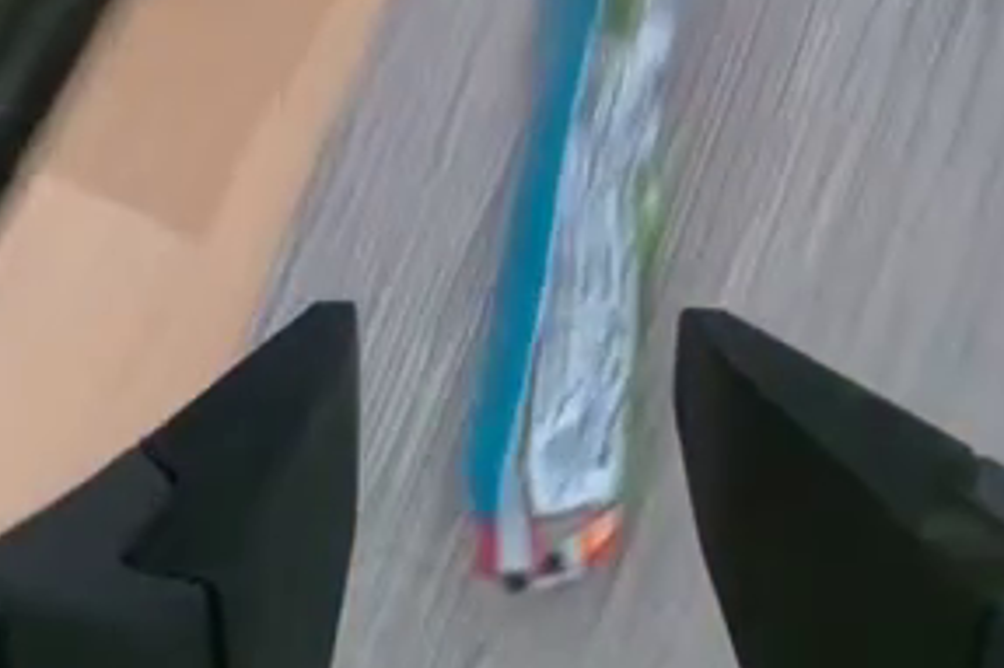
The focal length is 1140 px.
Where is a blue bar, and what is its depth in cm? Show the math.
Pixel: (578, 274)
Edges: (510, 226), (652, 248)
Apparent size = √((652 − 510)² + (248 − 226)²) = 144 px
Actual size ≈ 2.7 cm
Distance = focal length × actual size / apparent size = 1140 × 2.7 / 144 = 21.4 cm
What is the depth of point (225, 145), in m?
0.261
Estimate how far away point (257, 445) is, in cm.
7.5
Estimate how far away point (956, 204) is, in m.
0.227
